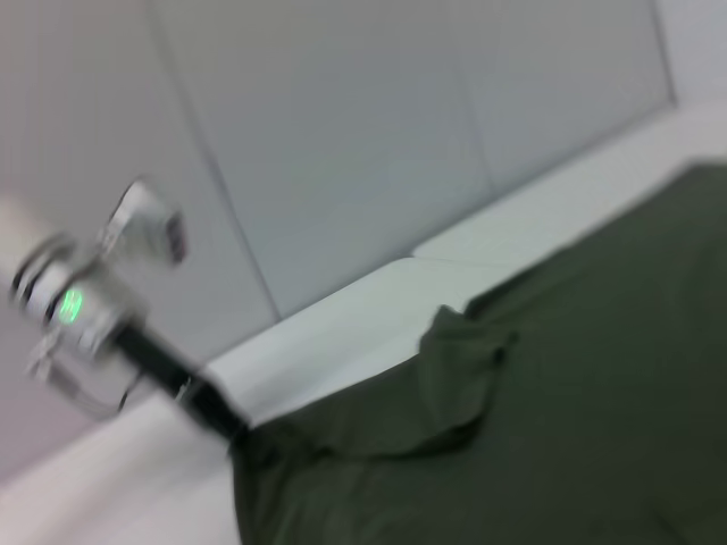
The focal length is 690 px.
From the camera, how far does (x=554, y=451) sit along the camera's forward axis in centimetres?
42.5

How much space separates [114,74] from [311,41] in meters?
0.251

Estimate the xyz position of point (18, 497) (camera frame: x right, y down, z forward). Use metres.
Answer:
(-0.372, 0.237, 0.735)

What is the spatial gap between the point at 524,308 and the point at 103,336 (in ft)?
1.204

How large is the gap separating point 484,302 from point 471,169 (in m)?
0.402

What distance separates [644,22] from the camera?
3.752ft

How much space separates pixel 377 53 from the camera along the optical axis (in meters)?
0.940

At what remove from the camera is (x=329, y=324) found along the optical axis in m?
0.835

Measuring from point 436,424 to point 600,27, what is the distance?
84.6cm

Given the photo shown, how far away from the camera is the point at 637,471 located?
376 mm

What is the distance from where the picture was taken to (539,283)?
0.688 m

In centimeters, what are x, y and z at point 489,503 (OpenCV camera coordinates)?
(6.9, 13.4, 40.4)

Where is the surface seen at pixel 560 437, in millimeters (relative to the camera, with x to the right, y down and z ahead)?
(120, 103, 436)

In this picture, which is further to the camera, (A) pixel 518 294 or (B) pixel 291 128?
(B) pixel 291 128

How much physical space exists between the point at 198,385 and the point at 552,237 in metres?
0.450

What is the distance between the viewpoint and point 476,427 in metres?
0.483

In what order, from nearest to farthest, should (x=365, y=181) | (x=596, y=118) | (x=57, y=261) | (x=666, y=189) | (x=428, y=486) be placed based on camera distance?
(x=428, y=486), (x=57, y=261), (x=666, y=189), (x=365, y=181), (x=596, y=118)

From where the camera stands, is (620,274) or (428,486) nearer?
(428,486)

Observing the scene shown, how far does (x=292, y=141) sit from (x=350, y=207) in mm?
121

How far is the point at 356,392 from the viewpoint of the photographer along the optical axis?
0.605m

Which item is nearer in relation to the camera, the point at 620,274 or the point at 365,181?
the point at 620,274

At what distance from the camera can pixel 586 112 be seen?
112.3 centimetres

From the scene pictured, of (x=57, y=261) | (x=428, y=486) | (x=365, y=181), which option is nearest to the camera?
(x=428, y=486)
